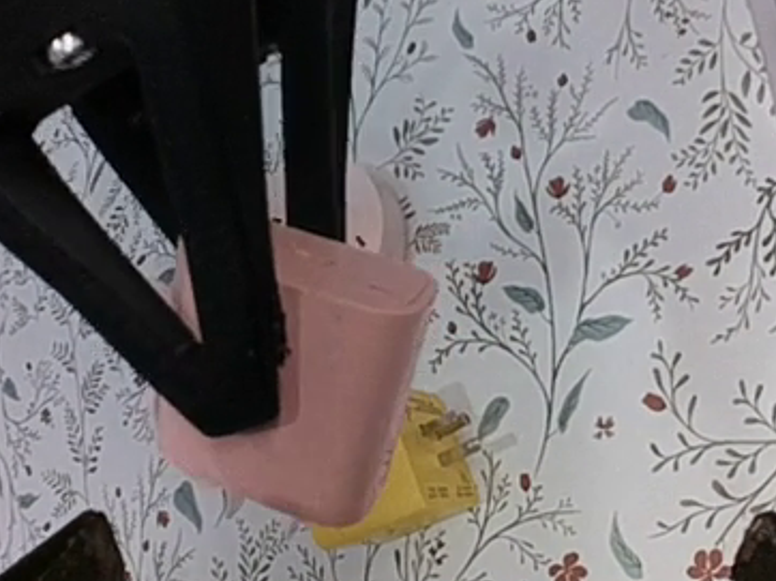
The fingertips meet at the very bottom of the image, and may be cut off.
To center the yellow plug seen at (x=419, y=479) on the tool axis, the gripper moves 0.4 cm left and 14.2 cm down.
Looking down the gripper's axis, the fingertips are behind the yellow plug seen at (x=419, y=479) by 14.8 cm.
